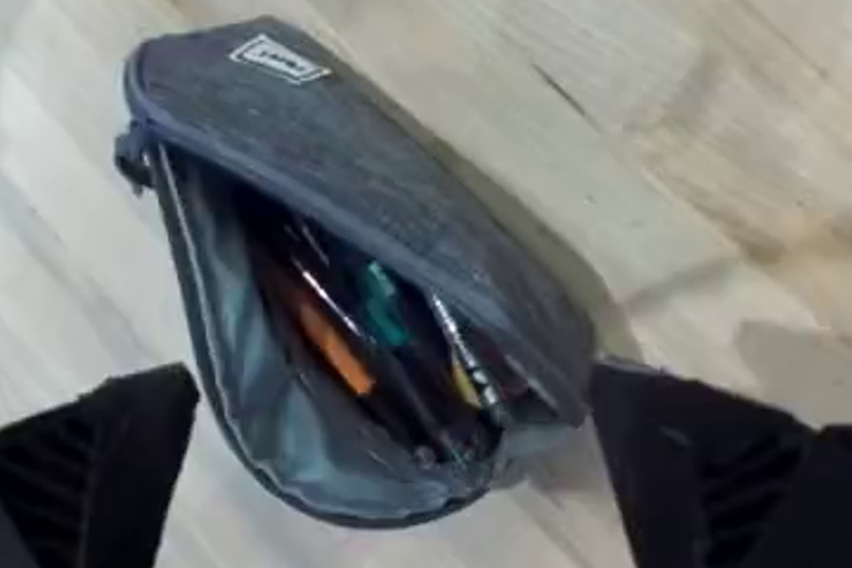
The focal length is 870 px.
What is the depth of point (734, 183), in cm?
31.7
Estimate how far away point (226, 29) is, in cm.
36.8
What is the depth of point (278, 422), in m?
0.332
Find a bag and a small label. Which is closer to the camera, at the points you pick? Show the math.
Bag: at (263, 124), depth ≈ 30.6 cm
Small label: at (263, 53), depth ≈ 34.8 cm
Depths: 30.6 < 34.8
Closer: bag
